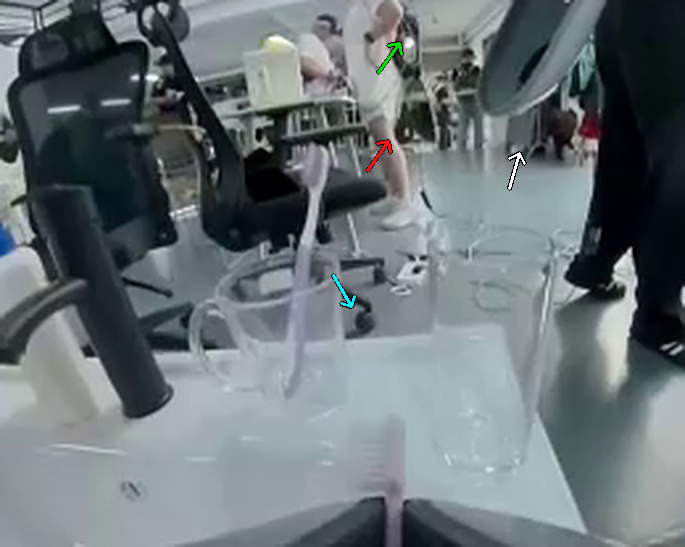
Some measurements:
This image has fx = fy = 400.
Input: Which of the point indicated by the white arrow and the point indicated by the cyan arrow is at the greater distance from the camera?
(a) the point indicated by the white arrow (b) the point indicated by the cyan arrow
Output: (a)
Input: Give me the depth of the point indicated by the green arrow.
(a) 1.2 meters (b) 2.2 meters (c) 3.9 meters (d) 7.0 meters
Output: (b)
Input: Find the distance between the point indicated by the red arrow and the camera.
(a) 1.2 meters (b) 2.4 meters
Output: (b)
